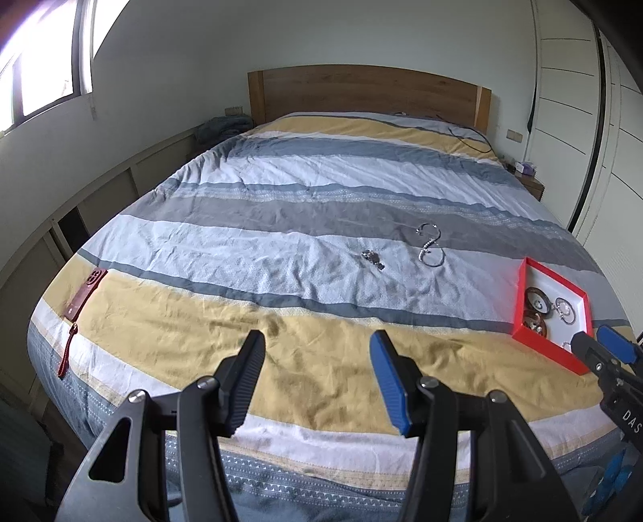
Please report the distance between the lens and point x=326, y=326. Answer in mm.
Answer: Seen from the camera, point x=326, y=326 lies at a depth of 347 mm.
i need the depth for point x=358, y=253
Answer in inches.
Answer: From the lens, point x=358, y=253 is about 18.6 in away.
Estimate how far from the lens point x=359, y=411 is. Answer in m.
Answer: The distance between the lens and point x=359, y=411 is 0.251 m.
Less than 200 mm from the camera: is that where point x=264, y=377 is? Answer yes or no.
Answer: no
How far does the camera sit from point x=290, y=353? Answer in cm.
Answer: The depth of point x=290, y=353 is 31.5 cm.
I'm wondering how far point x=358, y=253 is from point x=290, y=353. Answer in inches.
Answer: The 3D distance between point x=290, y=353 and point x=358, y=253 comes to 9.5 in.
